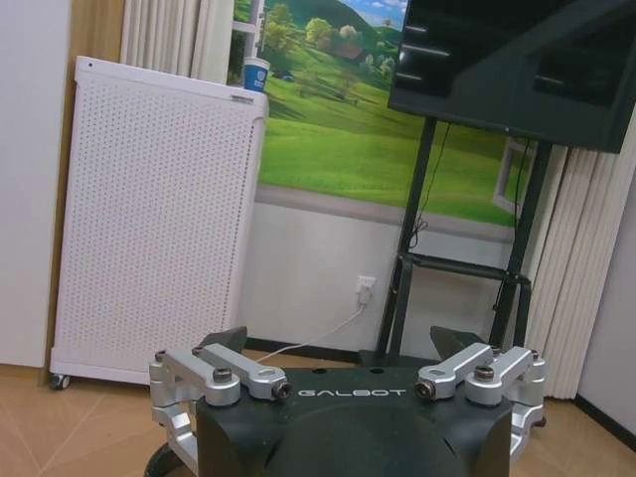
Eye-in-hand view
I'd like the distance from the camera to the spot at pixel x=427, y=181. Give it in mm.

The camera is 1773 mm from the spot at pixel x=427, y=181.

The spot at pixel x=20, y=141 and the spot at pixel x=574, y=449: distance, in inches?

Roughly 86.0 in.

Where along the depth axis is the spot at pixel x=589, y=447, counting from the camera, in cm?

Roughly 152.6 cm.

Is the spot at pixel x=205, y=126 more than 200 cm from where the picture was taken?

no

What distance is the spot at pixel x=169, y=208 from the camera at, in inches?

It's about 48.0 in away.

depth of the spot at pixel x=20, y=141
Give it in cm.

Looks like 113.9 cm.

